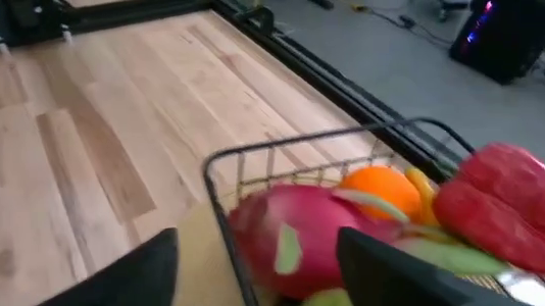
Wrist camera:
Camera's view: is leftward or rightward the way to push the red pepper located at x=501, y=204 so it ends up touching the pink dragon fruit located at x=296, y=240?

leftward

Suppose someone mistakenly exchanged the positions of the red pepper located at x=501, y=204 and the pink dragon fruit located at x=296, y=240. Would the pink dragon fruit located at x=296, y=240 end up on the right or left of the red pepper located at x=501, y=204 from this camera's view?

right

